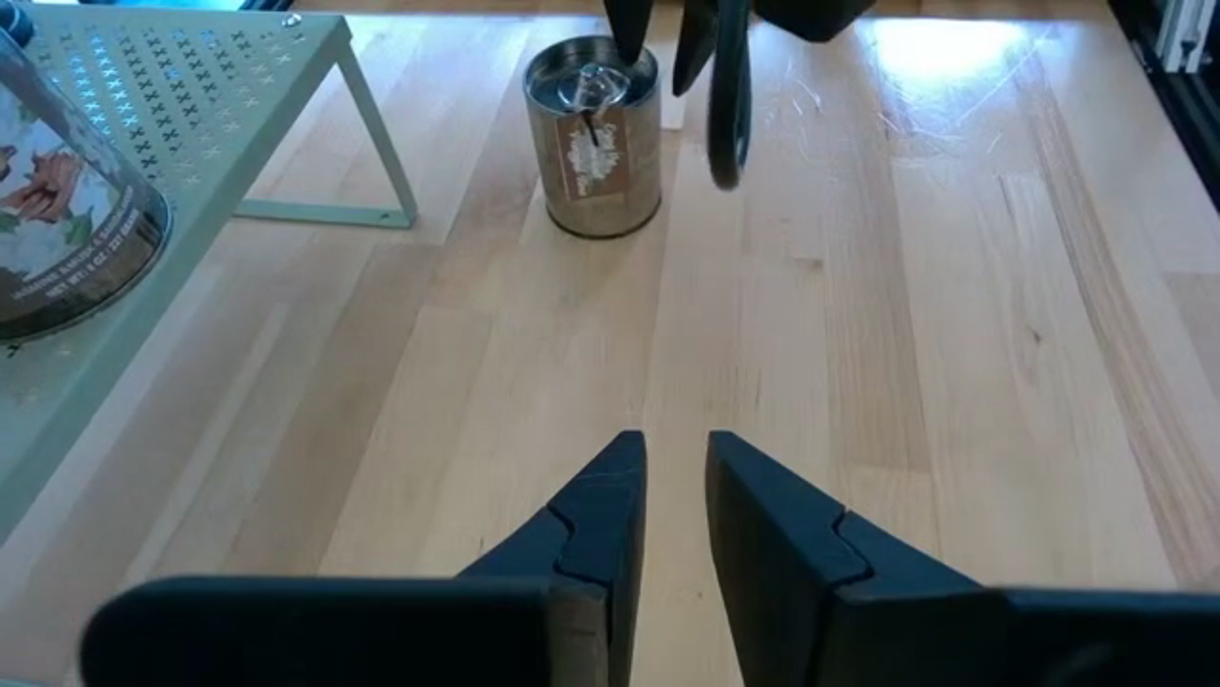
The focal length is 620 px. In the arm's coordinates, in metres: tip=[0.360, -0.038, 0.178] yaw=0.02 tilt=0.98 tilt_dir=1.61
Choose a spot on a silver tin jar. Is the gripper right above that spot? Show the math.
Silver tin jar: at (593, 140)
Where the gripper would land: (659, 654)
Error right in the picture ≈ -0.025 m
Error up in the picture ≈ 0.228 m
Picture right, in the arm's axes = (cos(yaw), sin(yaw)) = (cos(0.02), sin(0.02)) = (1.000, 0.020)
Picture up, in the arm's axes = (-sin(yaw), cos(yaw)) = (-0.020, 1.000)
Move = error right × picture right + error up × picture up = -0.025 × (1.000, 0.020) + 0.228 × (-0.020, 1.000) = (-0.030, 0.228) m
Goal = tip + move = (0.360, -0.038) + (-0.030, 0.228) = (0.330, 0.190) m
Distance to move = √((-0.030)² + 0.228²) = 0.230 m
Lined up (within 0.02 m)? 0.230 ≥ 0.02, so no
